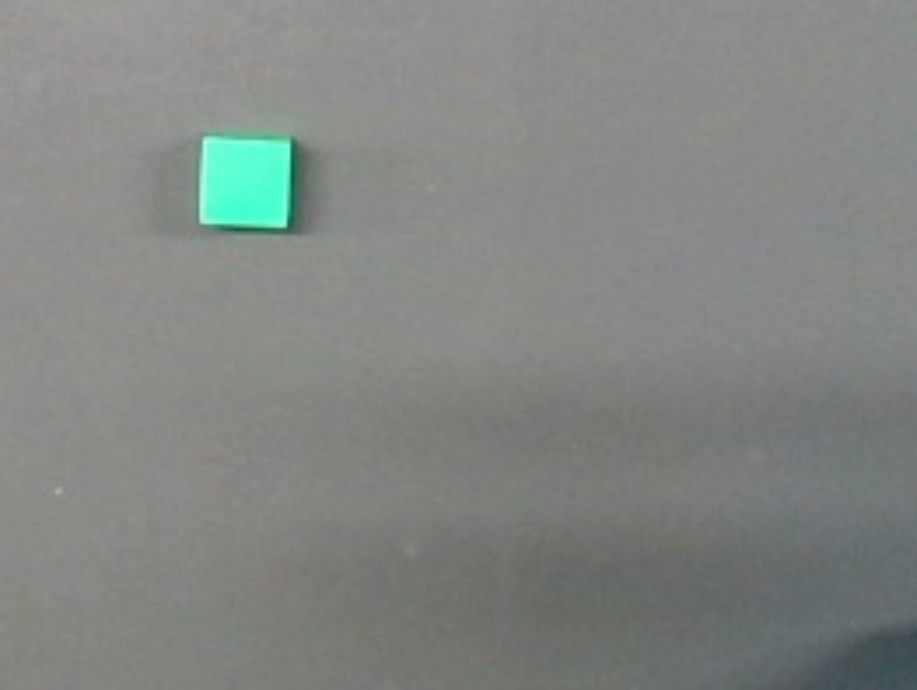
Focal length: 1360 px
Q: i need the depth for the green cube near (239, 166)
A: Approx. 55.6 cm
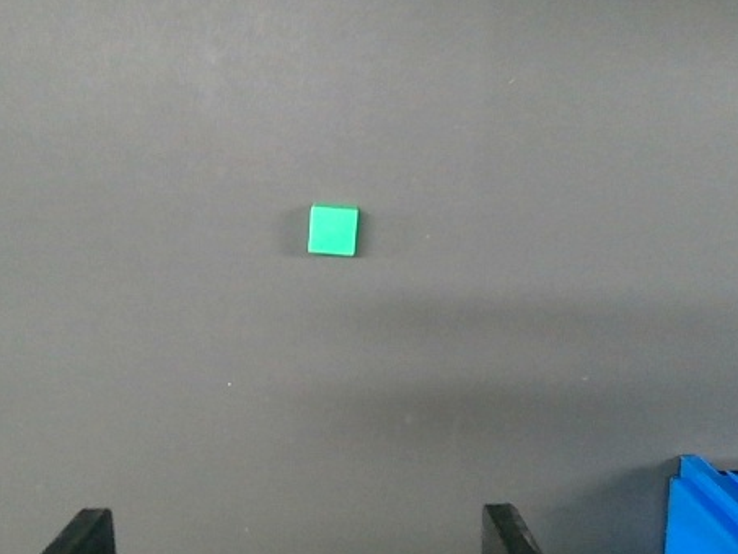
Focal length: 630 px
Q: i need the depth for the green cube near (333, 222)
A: Approx. 49.2 cm
